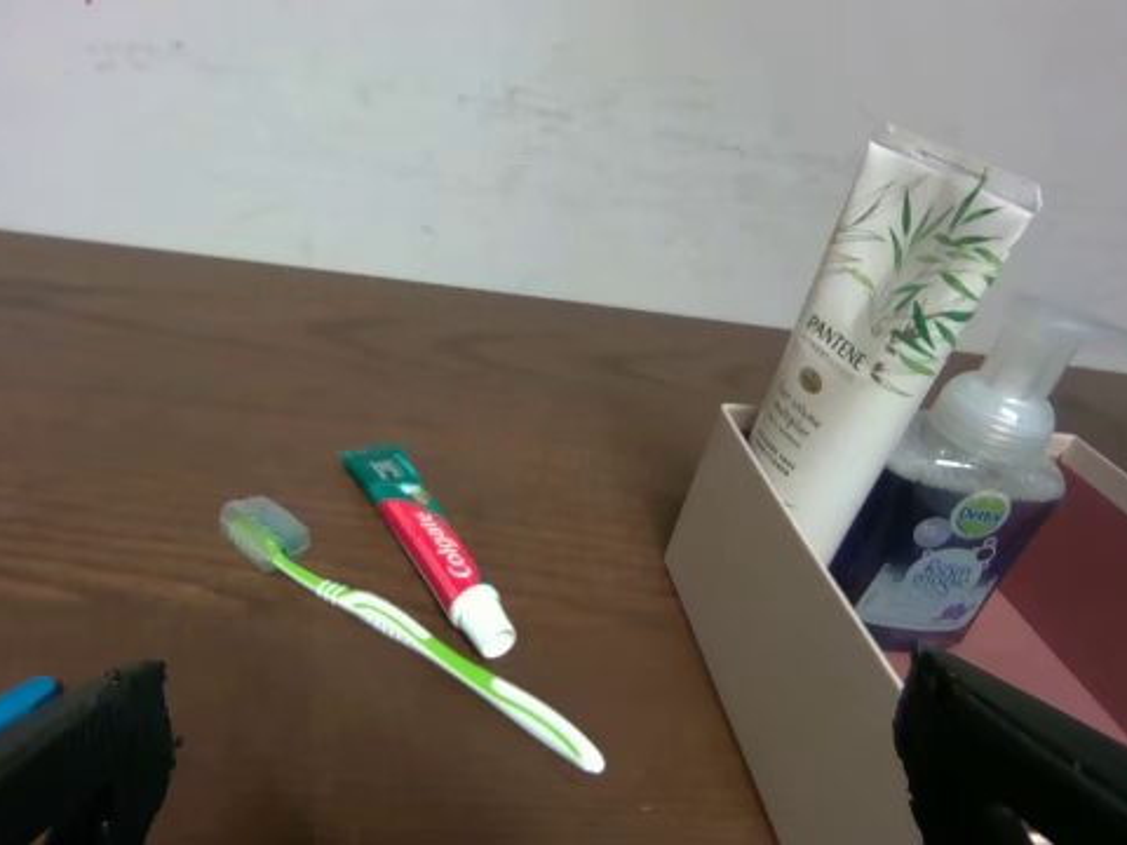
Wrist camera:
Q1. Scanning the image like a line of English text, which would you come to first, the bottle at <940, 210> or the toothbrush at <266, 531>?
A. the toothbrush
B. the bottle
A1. A.

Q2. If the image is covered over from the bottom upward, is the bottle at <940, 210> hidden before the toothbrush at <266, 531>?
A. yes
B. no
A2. B.

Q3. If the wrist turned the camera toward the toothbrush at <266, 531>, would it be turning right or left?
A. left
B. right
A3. A.

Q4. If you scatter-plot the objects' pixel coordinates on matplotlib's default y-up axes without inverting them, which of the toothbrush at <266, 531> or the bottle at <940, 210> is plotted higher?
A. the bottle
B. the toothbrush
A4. B.

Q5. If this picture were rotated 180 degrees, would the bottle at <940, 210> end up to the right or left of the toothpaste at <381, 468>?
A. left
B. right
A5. A.

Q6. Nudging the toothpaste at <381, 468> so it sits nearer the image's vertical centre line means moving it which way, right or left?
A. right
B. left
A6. A.

